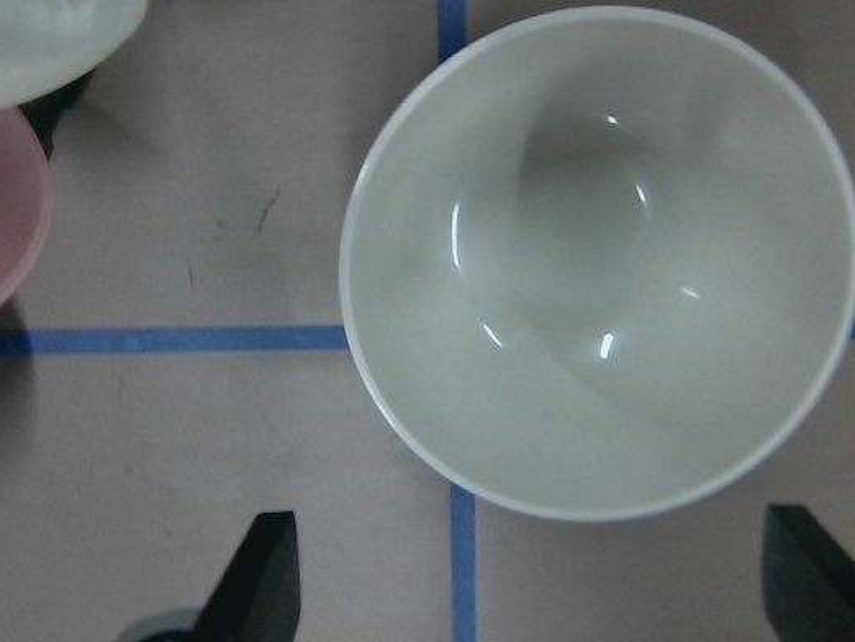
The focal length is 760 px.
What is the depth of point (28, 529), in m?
0.299
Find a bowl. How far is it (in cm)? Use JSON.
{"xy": [601, 256], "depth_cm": 28.6}
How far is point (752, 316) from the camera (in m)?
0.257
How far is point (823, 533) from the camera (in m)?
0.131
